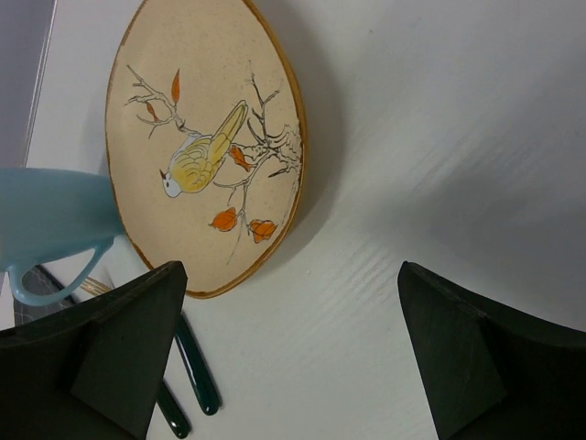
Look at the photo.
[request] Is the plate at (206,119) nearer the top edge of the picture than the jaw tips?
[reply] yes
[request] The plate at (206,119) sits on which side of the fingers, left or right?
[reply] left
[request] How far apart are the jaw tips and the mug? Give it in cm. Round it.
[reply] 23
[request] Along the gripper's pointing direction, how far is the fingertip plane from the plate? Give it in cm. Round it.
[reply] 12
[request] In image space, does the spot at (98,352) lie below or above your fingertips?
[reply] below
